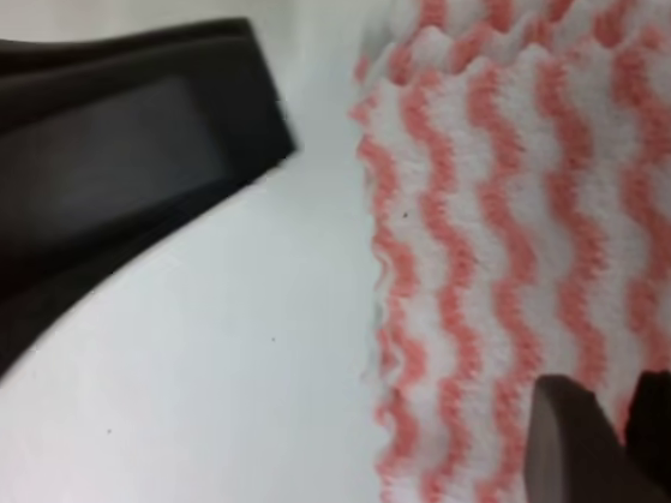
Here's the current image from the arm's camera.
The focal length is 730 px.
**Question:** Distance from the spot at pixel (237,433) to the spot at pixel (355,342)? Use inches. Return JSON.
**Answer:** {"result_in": 2.3}

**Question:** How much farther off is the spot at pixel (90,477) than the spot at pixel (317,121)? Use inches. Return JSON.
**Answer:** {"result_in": 3.3}

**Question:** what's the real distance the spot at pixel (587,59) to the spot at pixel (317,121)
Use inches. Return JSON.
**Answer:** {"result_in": 2.8}

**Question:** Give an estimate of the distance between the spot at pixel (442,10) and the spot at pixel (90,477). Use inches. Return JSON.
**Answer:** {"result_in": 8.5}

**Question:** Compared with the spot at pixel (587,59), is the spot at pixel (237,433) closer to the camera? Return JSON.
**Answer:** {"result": false}

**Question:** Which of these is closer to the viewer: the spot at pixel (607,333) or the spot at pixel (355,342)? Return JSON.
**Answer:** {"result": "spot at pixel (607,333)"}

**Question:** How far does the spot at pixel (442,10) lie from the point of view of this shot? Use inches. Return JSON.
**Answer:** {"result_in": 6.7}

